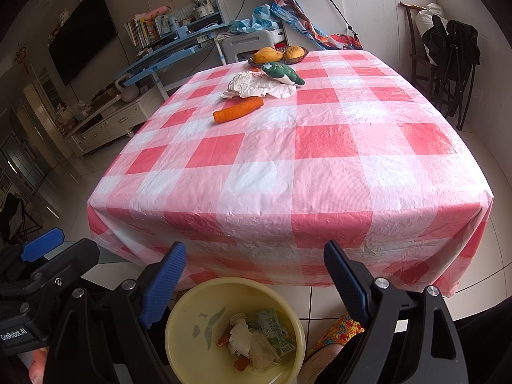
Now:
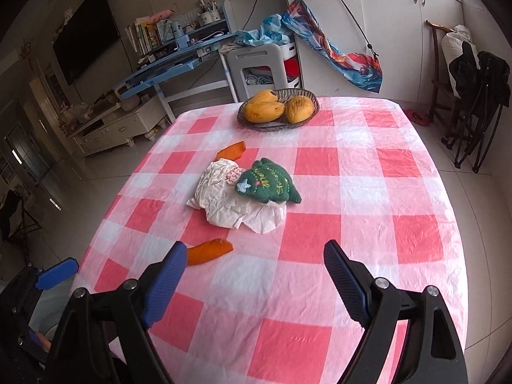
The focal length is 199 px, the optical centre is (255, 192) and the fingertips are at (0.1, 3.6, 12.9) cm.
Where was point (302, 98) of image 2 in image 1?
[295, 47]
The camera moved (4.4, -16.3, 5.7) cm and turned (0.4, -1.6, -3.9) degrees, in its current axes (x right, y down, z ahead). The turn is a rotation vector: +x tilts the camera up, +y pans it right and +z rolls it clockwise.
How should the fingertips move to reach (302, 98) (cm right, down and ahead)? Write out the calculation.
Same point in image 1: (295, 47)
Lens distortion: too large to triangulate
Depth ≈ 28.8 cm
Right of the camera ≈ 7.6 cm
Down from the camera ≈ -15.1 cm
Offset = (right, down, depth) - fingertips = (7.6, -15.1, 28.8) - (0.1, 3.6, 12.9) = (7.5, -18.7, 15.9) cm
Between the fingers? no
